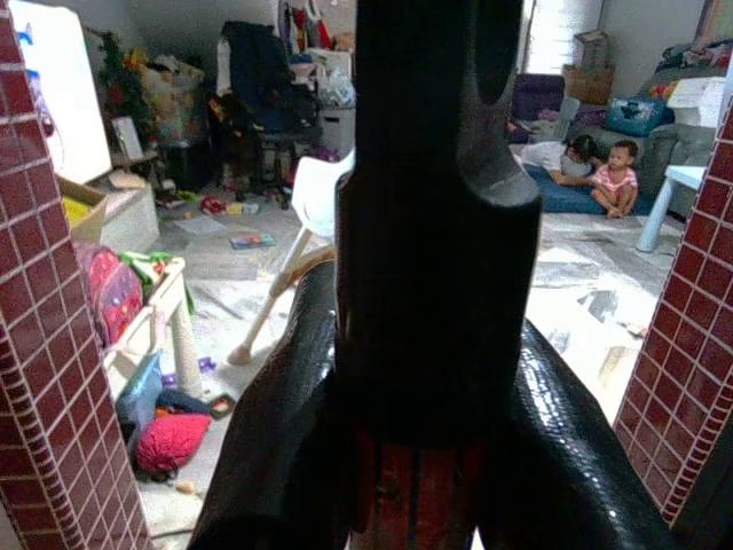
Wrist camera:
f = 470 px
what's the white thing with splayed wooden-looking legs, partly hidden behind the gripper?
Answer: it looks like a white chair, probably a child's high chair.
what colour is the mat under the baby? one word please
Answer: blue
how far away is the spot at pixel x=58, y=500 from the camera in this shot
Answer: roughly 58.9cm
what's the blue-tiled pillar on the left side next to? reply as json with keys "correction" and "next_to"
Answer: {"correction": "the tiles on the left pillar are dark red, not blue", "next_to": "a cluttered room with a pink backpack and other items on the floor"}
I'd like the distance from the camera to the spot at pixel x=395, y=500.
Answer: roughly 6.5cm
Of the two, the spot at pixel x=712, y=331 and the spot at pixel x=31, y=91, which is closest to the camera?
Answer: the spot at pixel x=31, y=91
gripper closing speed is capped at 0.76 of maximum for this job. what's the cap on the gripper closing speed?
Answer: 0.76 of maximum
